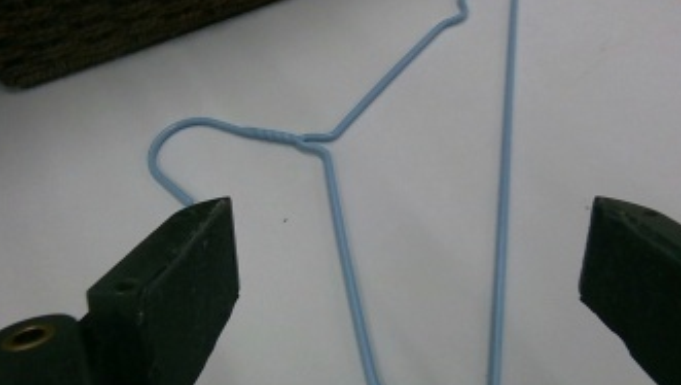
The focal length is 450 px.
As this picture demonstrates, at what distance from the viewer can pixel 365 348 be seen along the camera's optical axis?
19.1 centimetres

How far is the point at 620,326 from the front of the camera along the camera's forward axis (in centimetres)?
8.3

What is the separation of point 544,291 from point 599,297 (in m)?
0.120

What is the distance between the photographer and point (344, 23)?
1.039 feet

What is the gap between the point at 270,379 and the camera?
0.187 m

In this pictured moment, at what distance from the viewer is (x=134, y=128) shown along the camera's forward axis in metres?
0.272

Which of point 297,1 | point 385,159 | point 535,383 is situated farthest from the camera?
point 297,1

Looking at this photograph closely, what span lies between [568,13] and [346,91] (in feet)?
0.580

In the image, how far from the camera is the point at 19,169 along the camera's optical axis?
259 millimetres

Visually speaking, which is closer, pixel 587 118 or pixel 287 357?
pixel 287 357

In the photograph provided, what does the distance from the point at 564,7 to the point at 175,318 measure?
0.344 metres

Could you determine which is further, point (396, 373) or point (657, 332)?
point (396, 373)

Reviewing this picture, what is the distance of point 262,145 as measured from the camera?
0.848 ft

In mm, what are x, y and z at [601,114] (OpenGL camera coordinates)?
(156, 47, -256)

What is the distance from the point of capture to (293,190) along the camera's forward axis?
9.43 inches

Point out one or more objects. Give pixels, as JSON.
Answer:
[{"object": "hanger", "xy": [309, 136]}]

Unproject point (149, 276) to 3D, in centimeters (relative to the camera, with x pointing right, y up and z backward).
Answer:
(-2.9, -1.3, -7.0)
